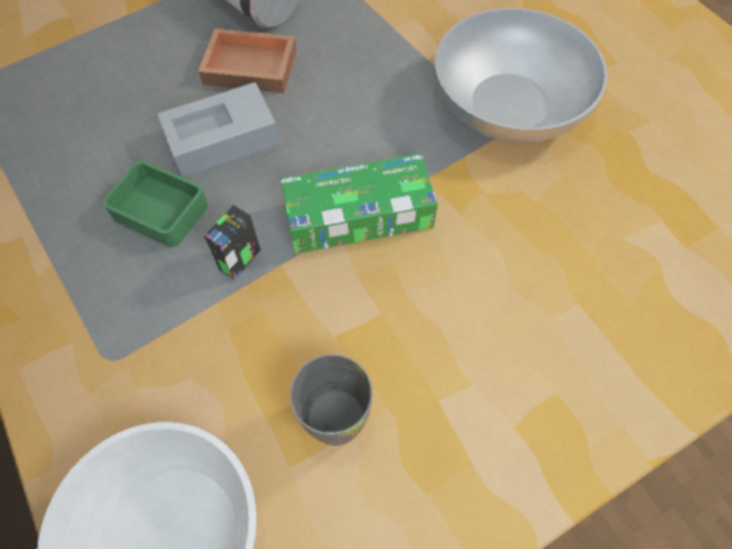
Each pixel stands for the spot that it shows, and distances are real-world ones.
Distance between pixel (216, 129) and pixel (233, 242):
13.4cm
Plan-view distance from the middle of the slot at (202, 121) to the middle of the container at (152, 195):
8.6cm
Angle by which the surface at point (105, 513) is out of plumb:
22 deg
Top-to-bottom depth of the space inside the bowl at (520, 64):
4.6cm
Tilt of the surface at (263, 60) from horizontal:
0 deg
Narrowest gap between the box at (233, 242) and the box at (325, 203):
2.8cm
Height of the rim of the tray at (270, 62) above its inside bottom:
1.2cm
